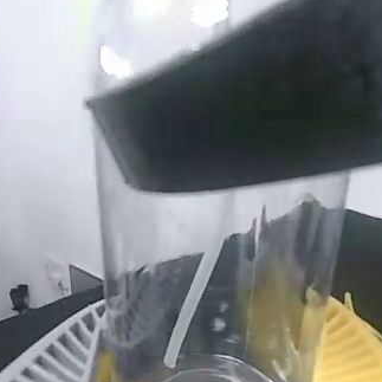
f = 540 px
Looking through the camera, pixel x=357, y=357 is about 10.0 cm away.
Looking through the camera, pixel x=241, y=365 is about 9.9 cm away.
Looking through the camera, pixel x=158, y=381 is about 10.3 cm away.
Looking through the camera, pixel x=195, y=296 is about 9.5 cm away.
